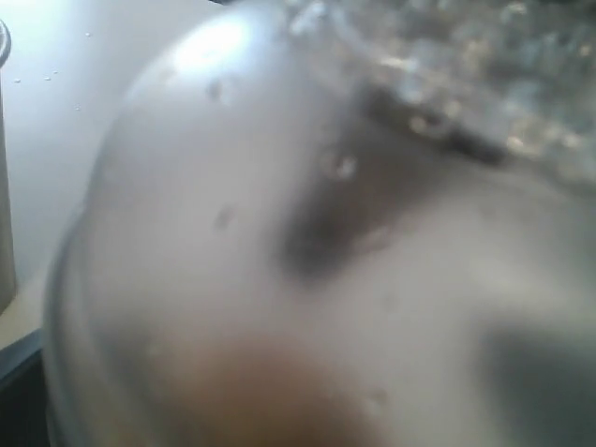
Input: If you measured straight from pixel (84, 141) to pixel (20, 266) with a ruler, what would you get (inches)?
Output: Roughly 4.0in
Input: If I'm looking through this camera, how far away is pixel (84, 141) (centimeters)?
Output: Roughly 29.3cm
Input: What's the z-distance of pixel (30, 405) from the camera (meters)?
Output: Roughly 0.083m
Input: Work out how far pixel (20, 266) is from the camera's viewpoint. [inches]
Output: Roughly 8.7in
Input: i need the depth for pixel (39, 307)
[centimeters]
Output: Roughly 21.0cm
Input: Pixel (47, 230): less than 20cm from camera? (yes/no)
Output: No
